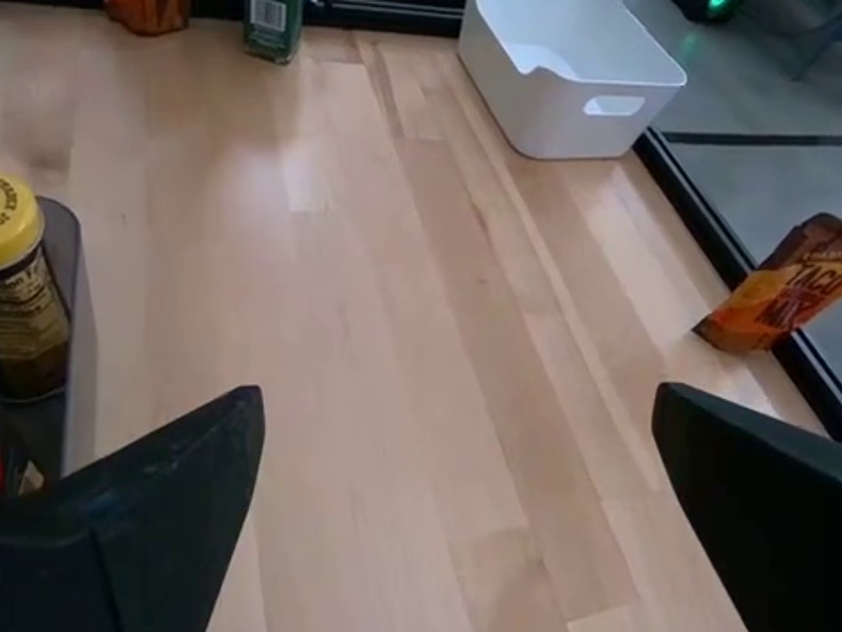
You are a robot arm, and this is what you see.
What advance is still needed to bring the fingertips level with the taco seasoning packet at (832, 251)?
Answer:
around 24.4 cm
Could you work out how far sideways the hand has to go to line up with the taco seasoning packet at (832, 251)?
Answer:
25.4 cm right
